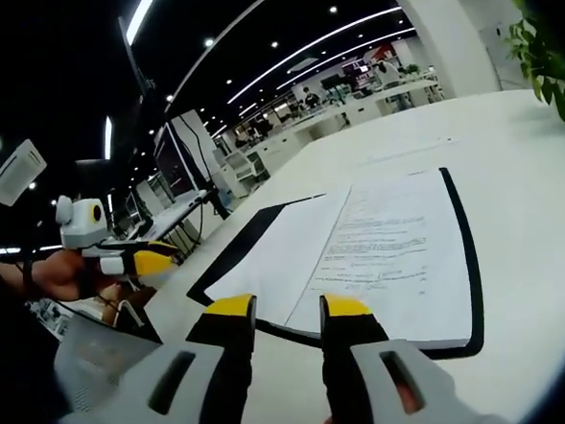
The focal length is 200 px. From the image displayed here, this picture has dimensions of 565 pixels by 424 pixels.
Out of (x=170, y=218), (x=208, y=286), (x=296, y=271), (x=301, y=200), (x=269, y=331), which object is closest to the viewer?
(x=269, y=331)

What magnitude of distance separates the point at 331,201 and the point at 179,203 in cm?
53.8

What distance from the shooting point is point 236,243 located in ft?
1.572

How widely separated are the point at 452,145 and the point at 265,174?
320.0 cm

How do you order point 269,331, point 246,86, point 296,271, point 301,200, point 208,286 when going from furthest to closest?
point 246,86 > point 301,200 > point 208,286 > point 296,271 > point 269,331

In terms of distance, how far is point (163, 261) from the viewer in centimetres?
21.2

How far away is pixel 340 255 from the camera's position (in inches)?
9.93

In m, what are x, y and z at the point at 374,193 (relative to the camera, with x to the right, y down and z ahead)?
(0.162, -0.033, 0.331)

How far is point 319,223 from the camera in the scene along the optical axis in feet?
1.153

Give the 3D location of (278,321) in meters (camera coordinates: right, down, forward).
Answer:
(-0.004, 0.125, 0.207)

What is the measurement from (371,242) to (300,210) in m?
0.222

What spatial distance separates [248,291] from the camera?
0.286 metres

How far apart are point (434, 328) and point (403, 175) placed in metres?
0.311

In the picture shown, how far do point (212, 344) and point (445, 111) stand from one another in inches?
35.26

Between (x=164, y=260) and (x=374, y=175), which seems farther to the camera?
(x=374, y=175)

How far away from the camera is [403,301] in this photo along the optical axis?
0.148m

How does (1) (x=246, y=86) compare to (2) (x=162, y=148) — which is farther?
(1) (x=246, y=86)

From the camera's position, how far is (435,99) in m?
3.100

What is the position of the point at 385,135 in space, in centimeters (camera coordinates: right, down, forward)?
(35.3, -26.2, 59.9)

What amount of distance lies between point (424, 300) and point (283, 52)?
5.520 meters

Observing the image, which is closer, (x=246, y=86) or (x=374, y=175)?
(x=374, y=175)

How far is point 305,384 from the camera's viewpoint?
0.134 meters

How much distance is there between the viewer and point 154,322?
1.113 ft
